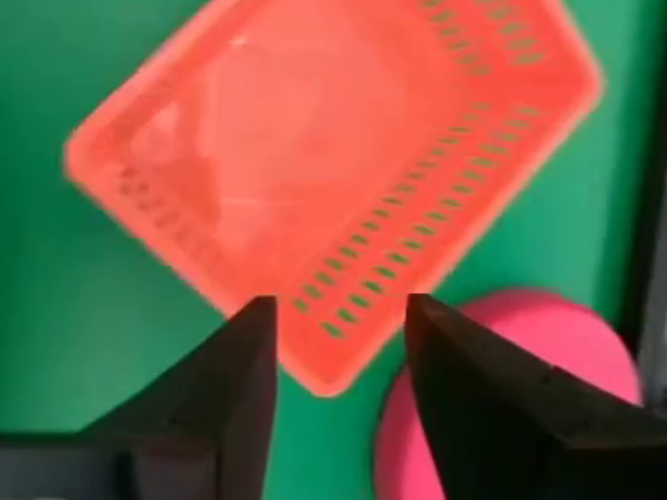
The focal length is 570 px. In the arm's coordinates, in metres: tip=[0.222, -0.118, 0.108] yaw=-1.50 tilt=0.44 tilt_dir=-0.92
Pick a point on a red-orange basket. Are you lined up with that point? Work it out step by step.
Red-orange basket: pixel (327, 132)
Spot straight below the gripper: (203, 235)
Error right in the image: about 0.052 m
Error up in the image: about 0.039 m
Image right, in the arm's axes = (cos(yaw), sin(yaw)) = (cos(-1.50), sin(-1.50)) = (0.071, -0.997)
Image up, in the arm's axes = (-sin(yaw), cos(yaw)) = (0.997, 0.071)
Move = error right * image right + error up * image up = 0.052 * (0.071, -0.997) + 0.039 * (0.997, 0.071) = (0.043, -0.049) m
Goal = tip + move = (0.222, -0.118) + (0.043, -0.049) = (0.265, -0.167) m
Distance to move = sqrt(0.043^2 + (-0.049)^2) = 0.065 m
Lined up (within 0.02 m)? 0.065 >= 0.02, so no
